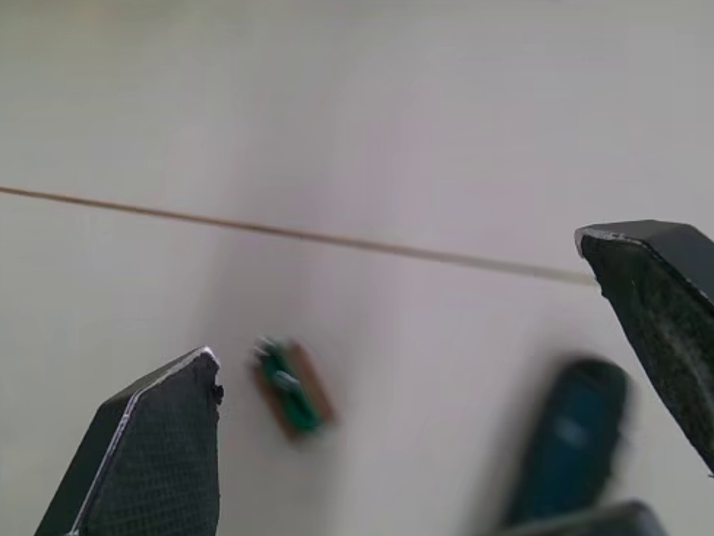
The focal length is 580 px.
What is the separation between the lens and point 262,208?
0.945 ft

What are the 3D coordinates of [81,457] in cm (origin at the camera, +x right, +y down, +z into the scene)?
(-3.5, 2.4, 7.0)

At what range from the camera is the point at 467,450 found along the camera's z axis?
249mm

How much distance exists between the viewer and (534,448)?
0.808ft

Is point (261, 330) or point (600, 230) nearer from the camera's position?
point (600, 230)

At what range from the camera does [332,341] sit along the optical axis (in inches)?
10.43

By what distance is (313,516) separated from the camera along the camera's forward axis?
9.20 inches

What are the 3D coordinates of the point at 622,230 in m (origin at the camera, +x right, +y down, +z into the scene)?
(0.042, -0.006, 0.090)

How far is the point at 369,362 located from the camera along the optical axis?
0.864 ft

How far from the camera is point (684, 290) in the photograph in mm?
71

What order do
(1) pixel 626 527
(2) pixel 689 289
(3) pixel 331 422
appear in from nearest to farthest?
(1) pixel 626 527, (2) pixel 689 289, (3) pixel 331 422

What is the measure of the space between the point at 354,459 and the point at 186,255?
123 mm

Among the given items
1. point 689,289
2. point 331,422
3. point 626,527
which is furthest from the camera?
point 331,422

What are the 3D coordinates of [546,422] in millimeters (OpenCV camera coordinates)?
(84, 69, 253)

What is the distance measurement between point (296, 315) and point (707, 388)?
210mm

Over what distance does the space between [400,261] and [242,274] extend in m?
0.08

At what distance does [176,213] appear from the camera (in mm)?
280

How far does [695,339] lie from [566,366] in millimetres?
211

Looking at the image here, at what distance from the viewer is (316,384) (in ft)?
0.84

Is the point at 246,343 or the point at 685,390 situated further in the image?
the point at 246,343

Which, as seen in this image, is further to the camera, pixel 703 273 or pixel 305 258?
pixel 305 258

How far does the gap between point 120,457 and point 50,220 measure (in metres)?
0.23
